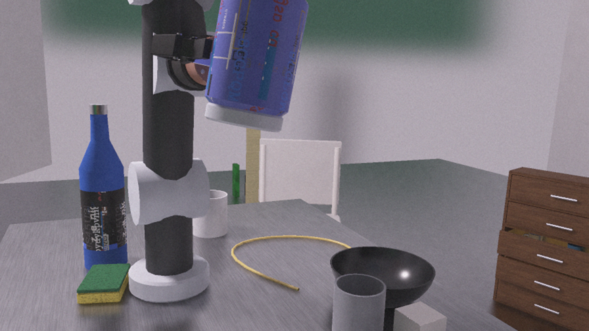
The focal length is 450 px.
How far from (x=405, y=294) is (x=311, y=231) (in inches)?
16.47

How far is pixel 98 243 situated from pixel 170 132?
0.285m

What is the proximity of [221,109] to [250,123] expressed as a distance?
28 millimetres

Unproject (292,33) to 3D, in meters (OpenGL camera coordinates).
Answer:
(-0.002, 0.114, -0.391)

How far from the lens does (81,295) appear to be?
0.706 meters

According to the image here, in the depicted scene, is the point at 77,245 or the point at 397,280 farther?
the point at 77,245

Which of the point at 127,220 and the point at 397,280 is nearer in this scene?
the point at 397,280

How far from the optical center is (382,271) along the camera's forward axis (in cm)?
82.2

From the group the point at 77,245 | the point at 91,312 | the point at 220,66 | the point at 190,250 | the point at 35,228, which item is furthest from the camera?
the point at 35,228

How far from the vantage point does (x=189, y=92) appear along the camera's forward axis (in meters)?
0.686

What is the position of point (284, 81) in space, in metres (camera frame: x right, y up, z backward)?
(-0.009, 0.074, -0.397)

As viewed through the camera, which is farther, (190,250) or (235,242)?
(235,242)

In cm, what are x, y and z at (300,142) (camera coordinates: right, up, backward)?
(3.2, 11.9, -231.5)

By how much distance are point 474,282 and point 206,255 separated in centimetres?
222.9

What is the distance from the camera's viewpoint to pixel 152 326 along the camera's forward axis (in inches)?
25.73

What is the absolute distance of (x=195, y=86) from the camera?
58.0cm

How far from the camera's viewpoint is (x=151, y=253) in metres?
0.737

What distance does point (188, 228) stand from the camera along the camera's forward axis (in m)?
0.749

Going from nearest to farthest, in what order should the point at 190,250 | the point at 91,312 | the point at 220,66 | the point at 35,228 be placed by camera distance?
1. the point at 220,66
2. the point at 91,312
3. the point at 190,250
4. the point at 35,228

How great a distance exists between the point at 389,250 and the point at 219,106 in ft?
1.775

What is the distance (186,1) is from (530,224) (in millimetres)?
2191

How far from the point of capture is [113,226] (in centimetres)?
82.2

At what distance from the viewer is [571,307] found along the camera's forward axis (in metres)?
2.185
